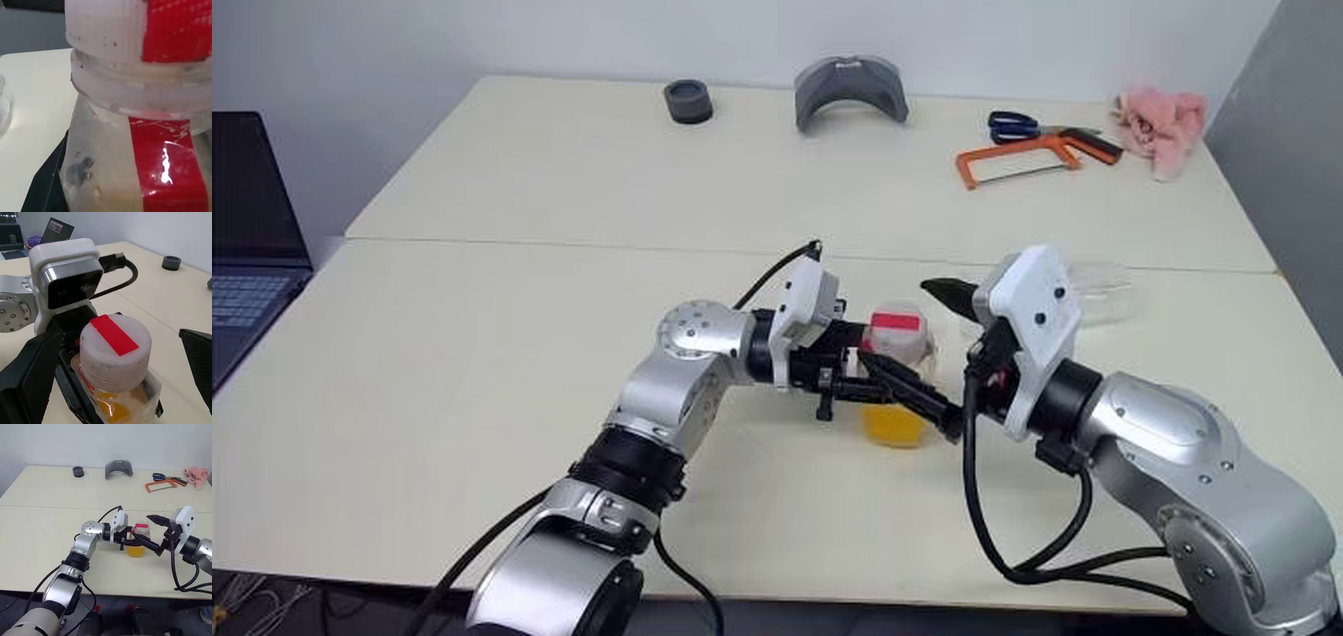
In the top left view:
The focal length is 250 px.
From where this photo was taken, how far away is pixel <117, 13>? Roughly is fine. 6 cm
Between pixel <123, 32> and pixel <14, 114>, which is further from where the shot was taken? pixel <14, 114>
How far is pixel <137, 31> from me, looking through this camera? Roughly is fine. 6 cm
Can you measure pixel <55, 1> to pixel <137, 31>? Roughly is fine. 2 cm
